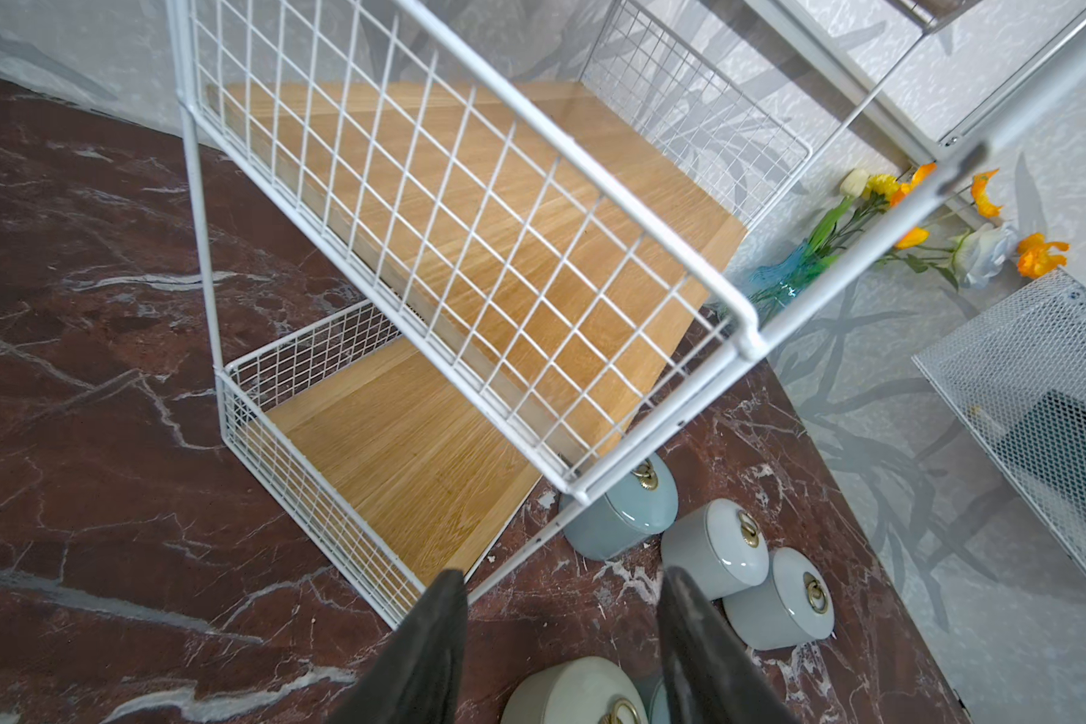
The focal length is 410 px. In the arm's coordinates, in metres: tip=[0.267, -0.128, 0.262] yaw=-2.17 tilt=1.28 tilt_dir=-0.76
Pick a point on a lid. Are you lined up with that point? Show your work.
Lid: pixel (804, 592)
Going straight down, the gripper lands at: (367, 709)
Error right in the picture: about 0.346 m
Error up in the picture: about 0.087 m
Picture right, in the arm's axes = (cos(yaw), sin(yaw)) = (cos(-2.17), sin(-2.17)) = (-0.564, -0.826)
Picture up, in the arm's axes = (-sin(yaw), cos(yaw)) = (0.826, -0.564)
Move = error right * picture right + error up * picture up = 0.346 * (-0.564, -0.826) + 0.087 * (0.826, -0.564) = (-0.123, -0.335) m
Target = tip + move = (0.267, -0.128) + (-0.123, -0.335) = (0.144, -0.463) m
Distance to move = sqrt((-0.123)^2 + (-0.335)^2) = 0.357 m
Lined up (within 0.02 m)? 0.357 >= 0.02, so no
